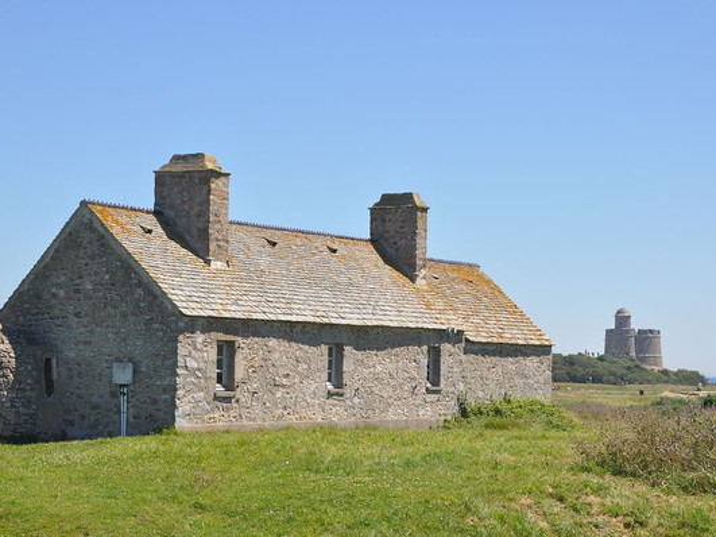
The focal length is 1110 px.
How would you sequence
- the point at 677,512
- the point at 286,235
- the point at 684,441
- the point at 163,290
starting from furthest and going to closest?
the point at 286,235
the point at 163,290
the point at 684,441
the point at 677,512

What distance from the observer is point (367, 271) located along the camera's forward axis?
33.4 metres

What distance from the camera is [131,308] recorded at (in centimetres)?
2550

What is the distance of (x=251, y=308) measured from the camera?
2659 centimetres

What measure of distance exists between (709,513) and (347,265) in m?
18.0

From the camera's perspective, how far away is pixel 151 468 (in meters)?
19.3

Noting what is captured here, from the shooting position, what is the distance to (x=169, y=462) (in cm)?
2009

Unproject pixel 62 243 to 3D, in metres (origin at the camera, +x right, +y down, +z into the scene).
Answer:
(-7.21, -0.61, 27.09)

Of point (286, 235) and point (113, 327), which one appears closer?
point (113, 327)

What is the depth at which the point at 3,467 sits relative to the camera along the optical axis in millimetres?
19712

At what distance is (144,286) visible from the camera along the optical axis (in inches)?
997

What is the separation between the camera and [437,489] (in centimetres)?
1748

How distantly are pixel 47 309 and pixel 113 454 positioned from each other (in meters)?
7.58

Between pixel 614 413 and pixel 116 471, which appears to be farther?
pixel 614 413

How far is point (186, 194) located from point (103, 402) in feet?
19.0

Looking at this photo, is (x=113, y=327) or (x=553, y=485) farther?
(x=113, y=327)

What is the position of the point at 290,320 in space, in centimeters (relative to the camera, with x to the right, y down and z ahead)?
(-165, 127, 2718)

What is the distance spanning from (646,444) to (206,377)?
10312 millimetres

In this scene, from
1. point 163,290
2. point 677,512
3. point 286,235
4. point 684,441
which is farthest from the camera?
point 286,235

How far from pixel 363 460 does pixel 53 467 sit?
5539 mm

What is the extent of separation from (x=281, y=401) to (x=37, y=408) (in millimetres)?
5807

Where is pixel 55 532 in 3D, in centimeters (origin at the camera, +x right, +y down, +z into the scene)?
(-408, 356, 1497)

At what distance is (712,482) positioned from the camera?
58.5 ft
